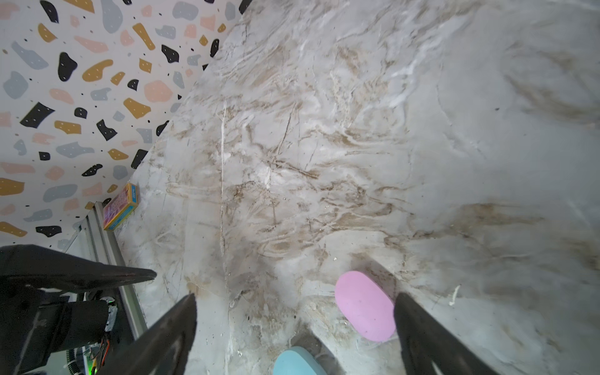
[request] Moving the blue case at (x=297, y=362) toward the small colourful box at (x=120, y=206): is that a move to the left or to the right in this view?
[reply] left
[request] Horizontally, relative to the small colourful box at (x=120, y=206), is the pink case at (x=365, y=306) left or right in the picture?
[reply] right
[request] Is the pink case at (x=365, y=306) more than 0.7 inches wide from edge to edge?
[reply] yes
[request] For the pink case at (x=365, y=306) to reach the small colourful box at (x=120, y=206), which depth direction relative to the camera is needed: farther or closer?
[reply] farther
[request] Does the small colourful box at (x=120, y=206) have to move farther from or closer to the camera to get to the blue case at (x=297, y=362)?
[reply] closer
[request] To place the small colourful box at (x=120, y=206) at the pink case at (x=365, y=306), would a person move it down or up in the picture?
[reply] down
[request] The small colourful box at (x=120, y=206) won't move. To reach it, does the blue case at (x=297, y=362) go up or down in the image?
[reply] up
